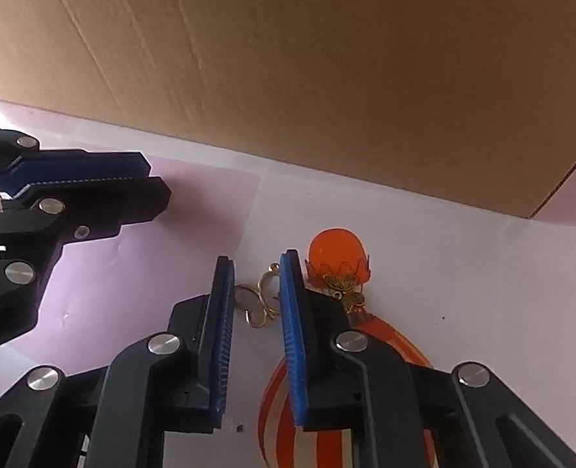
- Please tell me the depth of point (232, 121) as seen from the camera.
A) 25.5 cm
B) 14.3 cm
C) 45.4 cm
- B) 14.3 cm
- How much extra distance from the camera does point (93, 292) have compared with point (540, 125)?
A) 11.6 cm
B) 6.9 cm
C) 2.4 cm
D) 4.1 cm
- D) 4.1 cm
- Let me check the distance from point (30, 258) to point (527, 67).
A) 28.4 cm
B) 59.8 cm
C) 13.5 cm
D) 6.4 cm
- C) 13.5 cm
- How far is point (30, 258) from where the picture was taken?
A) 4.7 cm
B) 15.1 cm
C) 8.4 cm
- C) 8.4 cm
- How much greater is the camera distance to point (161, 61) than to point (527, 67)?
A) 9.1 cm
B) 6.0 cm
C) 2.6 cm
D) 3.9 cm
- D) 3.9 cm
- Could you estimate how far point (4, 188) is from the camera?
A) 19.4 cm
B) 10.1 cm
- B) 10.1 cm
